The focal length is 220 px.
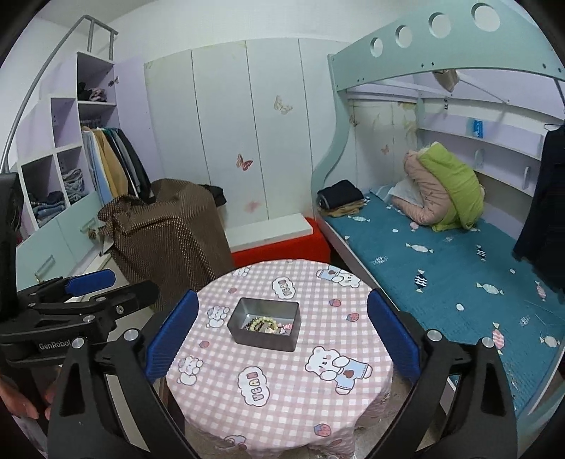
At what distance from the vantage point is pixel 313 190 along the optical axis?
170.8 cm

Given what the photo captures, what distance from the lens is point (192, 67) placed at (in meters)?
1.135

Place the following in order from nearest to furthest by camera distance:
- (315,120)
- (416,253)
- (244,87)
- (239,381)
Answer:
(239,381), (416,253), (244,87), (315,120)

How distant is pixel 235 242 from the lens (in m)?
1.511

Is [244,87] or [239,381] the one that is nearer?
[239,381]

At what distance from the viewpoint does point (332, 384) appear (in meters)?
0.332

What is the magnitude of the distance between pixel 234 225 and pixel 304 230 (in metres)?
0.578

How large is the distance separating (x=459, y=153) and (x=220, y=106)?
189.3cm

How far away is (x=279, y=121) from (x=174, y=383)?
1.590 metres

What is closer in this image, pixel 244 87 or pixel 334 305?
pixel 334 305

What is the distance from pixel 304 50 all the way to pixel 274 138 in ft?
2.525

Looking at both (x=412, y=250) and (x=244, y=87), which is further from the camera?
(x=244, y=87)

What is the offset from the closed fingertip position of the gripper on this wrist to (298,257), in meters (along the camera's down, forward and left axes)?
(0.161, 1.412, -0.115)

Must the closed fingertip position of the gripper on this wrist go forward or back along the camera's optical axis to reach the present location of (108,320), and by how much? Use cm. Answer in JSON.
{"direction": "back", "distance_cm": 4.5}

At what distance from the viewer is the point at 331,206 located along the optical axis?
4.925ft

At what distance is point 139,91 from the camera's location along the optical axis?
1.055m

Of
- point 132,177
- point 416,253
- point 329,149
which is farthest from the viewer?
point 329,149

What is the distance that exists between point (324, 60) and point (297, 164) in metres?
0.893

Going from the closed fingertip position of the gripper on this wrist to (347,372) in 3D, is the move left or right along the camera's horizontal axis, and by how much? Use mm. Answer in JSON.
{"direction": "right", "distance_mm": 128}

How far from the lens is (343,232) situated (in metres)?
1.347

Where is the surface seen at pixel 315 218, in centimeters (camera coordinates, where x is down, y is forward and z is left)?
(-9.1, 178.0, -27.7)

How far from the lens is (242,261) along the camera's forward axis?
146.5 cm

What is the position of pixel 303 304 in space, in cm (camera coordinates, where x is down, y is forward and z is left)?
(19.2, 54.0, -5.7)

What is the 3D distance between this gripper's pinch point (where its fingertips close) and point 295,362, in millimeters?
357

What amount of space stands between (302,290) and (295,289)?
21mm

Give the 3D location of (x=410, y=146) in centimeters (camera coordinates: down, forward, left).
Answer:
(-79.2, 170.9, -122.7)

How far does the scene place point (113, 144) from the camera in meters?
0.956
